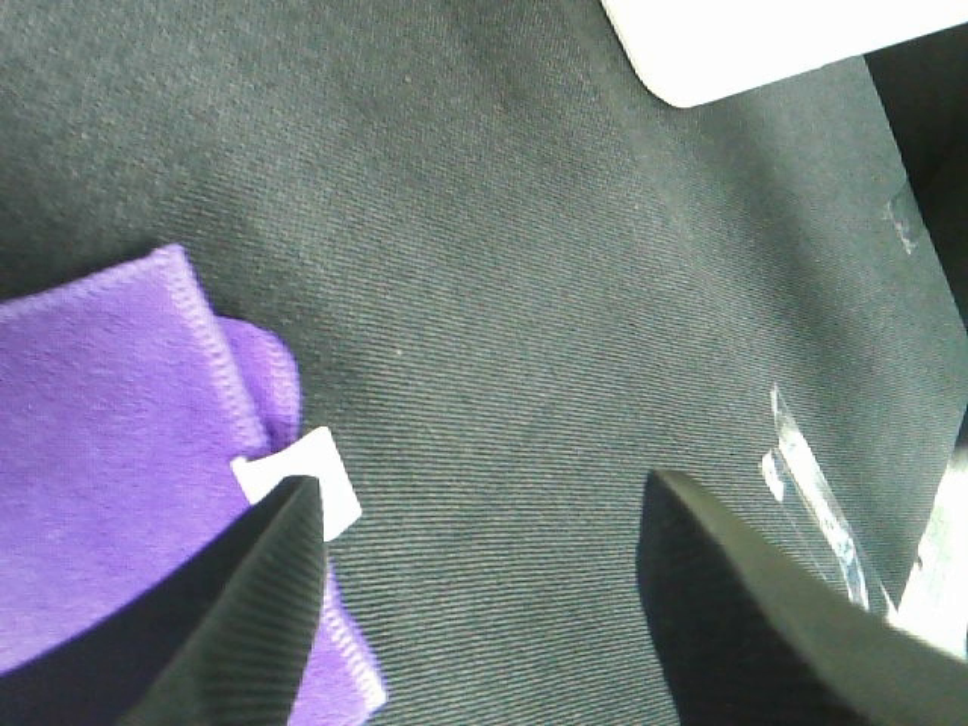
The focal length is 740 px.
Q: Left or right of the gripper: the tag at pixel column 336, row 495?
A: left
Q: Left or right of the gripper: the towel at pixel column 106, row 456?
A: left
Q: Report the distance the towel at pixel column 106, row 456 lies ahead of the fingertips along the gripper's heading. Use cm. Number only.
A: 5.2
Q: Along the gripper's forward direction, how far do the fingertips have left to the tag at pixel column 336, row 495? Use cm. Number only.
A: 8.2
